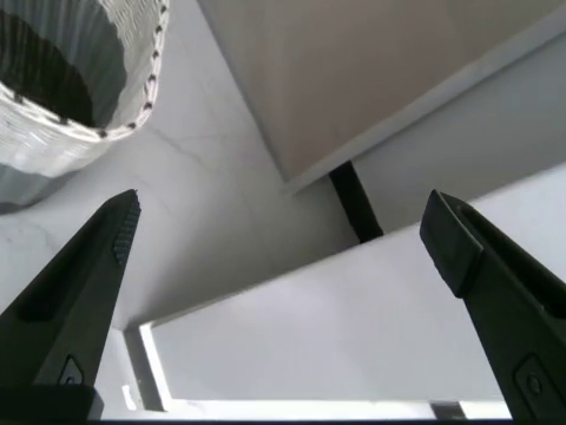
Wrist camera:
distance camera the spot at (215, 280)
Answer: It's roughly 34.8 inches from the lens.
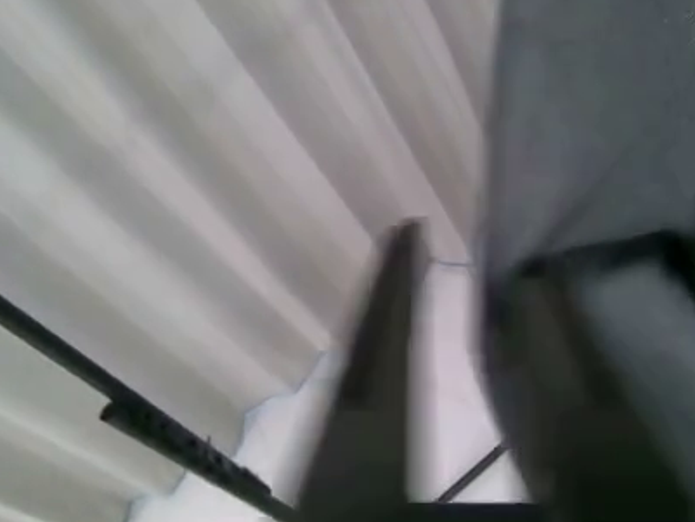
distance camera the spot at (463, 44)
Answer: It's roughly 49.7 inches from the lens.
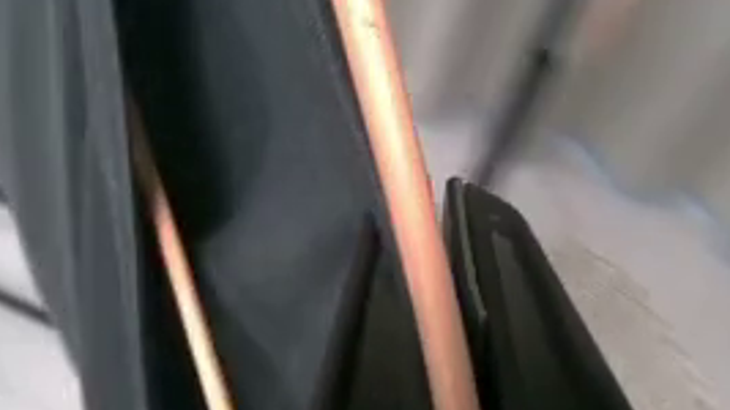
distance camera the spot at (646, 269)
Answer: It's roughly 59.1 inches from the lens.
